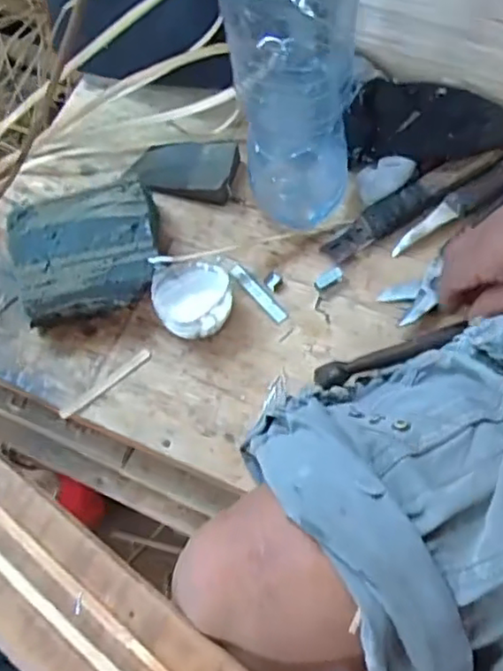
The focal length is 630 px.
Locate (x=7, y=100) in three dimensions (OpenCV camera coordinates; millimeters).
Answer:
(-432, -416, 1092)

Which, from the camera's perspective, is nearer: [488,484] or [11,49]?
[488,484]

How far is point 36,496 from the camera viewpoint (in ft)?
1.28

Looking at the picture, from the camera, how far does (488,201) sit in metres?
0.51

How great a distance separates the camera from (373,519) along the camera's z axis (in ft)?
1.04

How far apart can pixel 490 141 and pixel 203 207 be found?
24.3 cm

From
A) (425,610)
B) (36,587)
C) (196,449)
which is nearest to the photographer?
(425,610)

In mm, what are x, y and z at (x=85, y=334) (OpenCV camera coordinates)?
(-133, -1, 506)

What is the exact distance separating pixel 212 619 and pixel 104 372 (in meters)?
0.22

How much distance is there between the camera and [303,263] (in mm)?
510

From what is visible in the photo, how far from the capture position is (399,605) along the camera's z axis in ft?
1.02

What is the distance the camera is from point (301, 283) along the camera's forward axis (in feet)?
1.67

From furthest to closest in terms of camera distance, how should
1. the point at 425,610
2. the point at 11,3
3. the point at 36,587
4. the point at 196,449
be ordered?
1. the point at 11,3
2. the point at 196,449
3. the point at 36,587
4. the point at 425,610

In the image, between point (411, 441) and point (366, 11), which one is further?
point (366, 11)

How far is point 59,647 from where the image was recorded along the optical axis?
0.36 m

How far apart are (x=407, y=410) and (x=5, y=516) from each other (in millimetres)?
249

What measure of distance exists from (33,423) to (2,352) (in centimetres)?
8.1

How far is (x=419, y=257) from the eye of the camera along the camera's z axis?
19.86 inches

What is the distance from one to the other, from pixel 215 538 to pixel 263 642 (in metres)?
0.06

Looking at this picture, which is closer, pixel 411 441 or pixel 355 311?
pixel 411 441

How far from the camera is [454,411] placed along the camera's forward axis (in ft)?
1.12

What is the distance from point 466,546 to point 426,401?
80 mm

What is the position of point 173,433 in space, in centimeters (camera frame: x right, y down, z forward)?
(-5.8, 7.3, 47.5)
